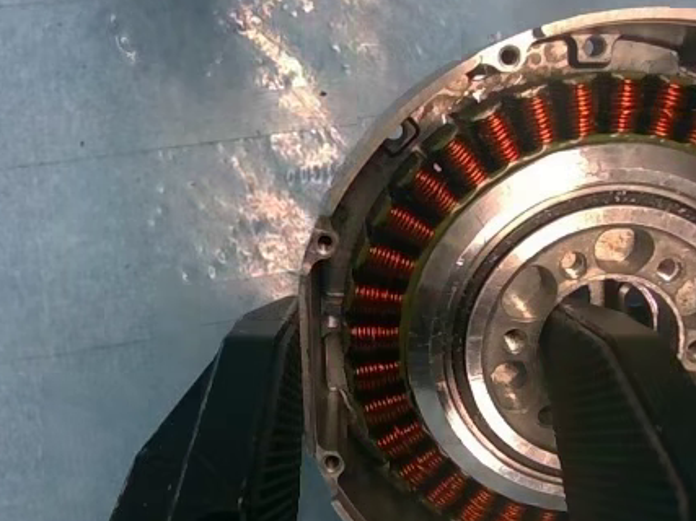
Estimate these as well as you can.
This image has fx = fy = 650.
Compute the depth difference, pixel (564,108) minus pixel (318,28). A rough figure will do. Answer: approx. -4 cm
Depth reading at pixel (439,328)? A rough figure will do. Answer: approx. 10 cm
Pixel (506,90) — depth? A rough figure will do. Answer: approx. 9 cm
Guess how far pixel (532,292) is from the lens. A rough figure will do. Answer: approx. 10 cm
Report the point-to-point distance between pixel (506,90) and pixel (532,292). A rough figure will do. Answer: approx. 3 cm
